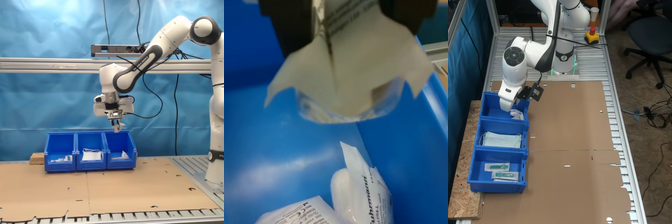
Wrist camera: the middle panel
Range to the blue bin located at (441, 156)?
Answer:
roughly 21.6 centimetres
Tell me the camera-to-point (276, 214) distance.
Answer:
roughly 26.8 centimetres
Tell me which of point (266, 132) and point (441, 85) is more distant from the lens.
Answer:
point (266, 132)
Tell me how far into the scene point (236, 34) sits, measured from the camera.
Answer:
roughly 28.2 centimetres
